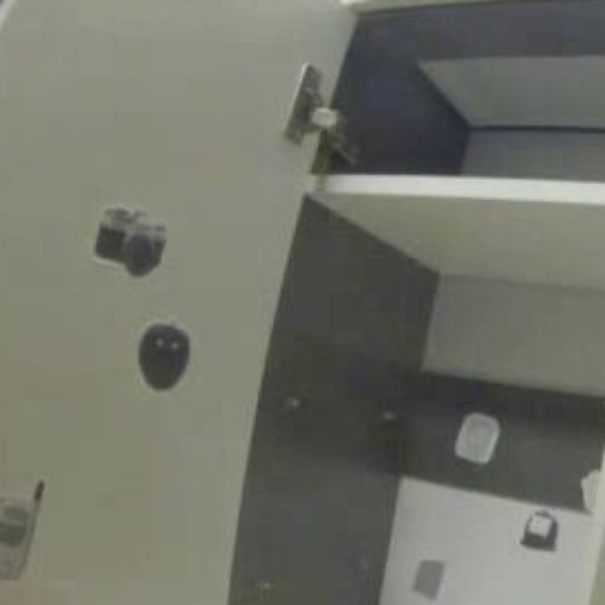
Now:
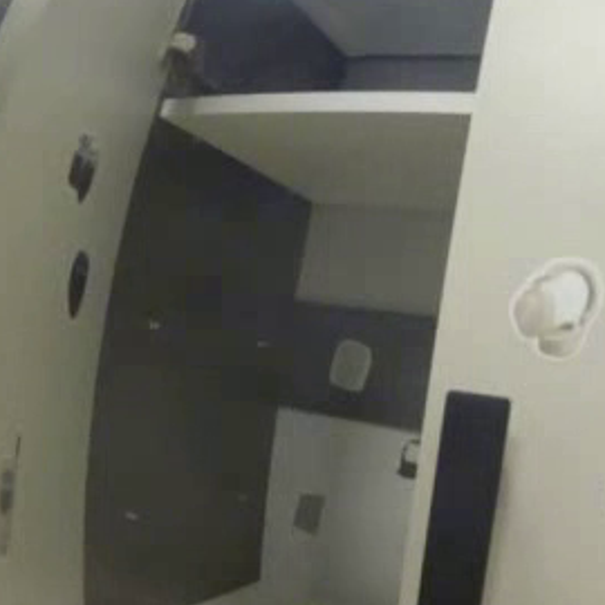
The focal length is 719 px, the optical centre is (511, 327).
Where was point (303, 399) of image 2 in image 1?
[425, 470]
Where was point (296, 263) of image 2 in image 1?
[422, 335]
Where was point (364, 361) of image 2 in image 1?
[490, 434]
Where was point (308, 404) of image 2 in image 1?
[429, 474]
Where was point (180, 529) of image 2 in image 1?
[307, 597]
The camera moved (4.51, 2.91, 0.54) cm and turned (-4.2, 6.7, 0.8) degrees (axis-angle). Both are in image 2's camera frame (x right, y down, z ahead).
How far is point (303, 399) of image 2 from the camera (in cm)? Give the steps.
In image 1: (425, 470)
Lens distortion: too large to triangulate
Estimated depth ≈ 71.2 cm
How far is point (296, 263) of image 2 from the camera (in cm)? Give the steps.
In image 1: (422, 335)
Lens distortion: too large to triangulate
Estimated depth ≈ 69.7 cm
